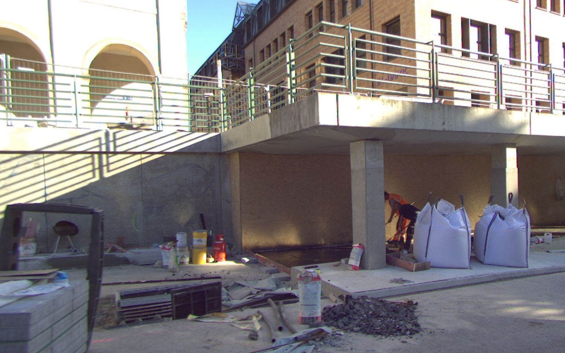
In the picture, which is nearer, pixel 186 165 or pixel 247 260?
pixel 247 260

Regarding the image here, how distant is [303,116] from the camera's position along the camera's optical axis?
6.69 meters

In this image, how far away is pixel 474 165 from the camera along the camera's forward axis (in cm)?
1450

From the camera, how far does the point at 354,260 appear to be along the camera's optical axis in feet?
23.5

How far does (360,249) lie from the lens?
23.8ft

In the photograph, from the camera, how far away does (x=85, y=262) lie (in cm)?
884

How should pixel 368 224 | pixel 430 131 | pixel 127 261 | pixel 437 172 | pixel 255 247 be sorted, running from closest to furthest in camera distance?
pixel 368 224 → pixel 430 131 → pixel 127 261 → pixel 255 247 → pixel 437 172

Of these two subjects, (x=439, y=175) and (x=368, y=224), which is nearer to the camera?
(x=368, y=224)

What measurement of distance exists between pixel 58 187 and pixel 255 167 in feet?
14.9

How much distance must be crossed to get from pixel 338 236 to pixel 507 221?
5.14 meters

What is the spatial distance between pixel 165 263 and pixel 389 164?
748cm

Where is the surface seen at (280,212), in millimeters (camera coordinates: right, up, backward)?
(-45, -958, -10994)

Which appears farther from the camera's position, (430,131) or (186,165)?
(186,165)

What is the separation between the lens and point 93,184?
9622mm

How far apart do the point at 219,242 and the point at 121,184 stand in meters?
2.72

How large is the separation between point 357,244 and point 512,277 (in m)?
2.73

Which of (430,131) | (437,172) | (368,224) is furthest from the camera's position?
(437,172)

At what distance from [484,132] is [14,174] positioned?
1017cm

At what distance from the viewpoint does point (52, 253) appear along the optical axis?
28.3ft

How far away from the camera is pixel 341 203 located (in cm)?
1192

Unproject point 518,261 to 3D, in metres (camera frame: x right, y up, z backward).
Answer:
(4.77, -1.64, -7.69)

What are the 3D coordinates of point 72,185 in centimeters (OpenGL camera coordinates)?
(-474, -20, -944)

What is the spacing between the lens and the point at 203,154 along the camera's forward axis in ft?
35.5
